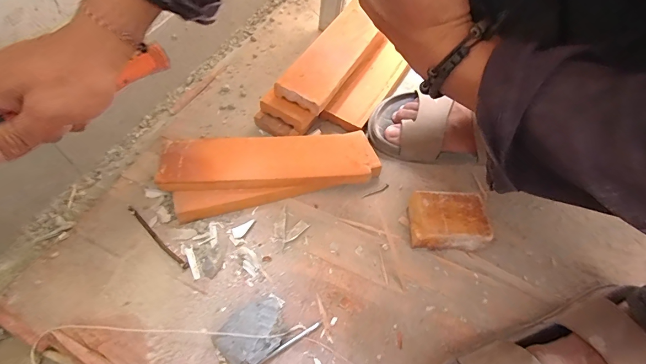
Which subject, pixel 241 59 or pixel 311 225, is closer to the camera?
pixel 311 225

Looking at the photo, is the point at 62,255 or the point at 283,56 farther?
the point at 283,56

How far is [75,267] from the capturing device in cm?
33.2

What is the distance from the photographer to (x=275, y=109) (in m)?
0.412

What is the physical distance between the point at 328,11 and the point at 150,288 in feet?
1.461

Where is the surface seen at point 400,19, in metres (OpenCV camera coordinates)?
(0.049, -0.103, 0.218)

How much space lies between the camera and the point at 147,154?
0.415 m

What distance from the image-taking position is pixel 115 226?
359 millimetres

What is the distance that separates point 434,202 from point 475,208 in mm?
43

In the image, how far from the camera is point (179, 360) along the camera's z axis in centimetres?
29.3

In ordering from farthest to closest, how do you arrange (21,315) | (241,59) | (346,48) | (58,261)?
(241,59), (346,48), (58,261), (21,315)

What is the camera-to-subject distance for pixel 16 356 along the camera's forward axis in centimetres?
30.2

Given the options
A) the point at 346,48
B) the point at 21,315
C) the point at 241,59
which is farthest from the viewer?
the point at 241,59

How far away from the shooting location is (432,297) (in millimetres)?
339

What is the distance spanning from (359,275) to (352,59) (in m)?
0.269

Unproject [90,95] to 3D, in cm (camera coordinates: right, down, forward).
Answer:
(-16.6, -6.2, 24.6)

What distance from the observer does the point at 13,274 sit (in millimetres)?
335

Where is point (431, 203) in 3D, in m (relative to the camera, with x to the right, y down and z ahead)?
(0.111, 0.022, 0.354)

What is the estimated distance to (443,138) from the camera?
0.404 metres

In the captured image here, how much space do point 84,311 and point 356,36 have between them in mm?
435

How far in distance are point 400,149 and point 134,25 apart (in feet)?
0.970

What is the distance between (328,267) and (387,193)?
0.114m
